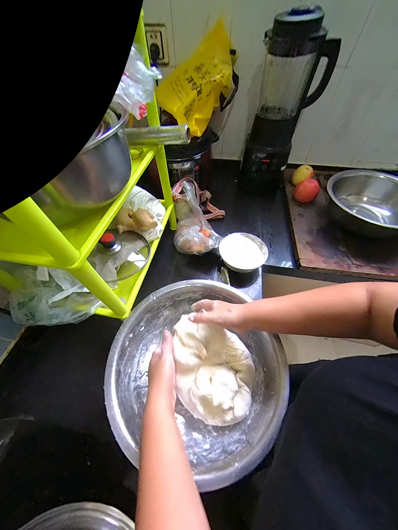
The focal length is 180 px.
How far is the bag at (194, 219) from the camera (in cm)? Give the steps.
Endpoints: (177, 182), (209, 251)
Real size ≈ 25.1 cm
Apparent size = √((209 − 177)² + (251 − 182)²) = 76 px
Distance = focal length × real size ÷ apparent size = 180 × 25.1 ÷ 76 = 59.4 cm
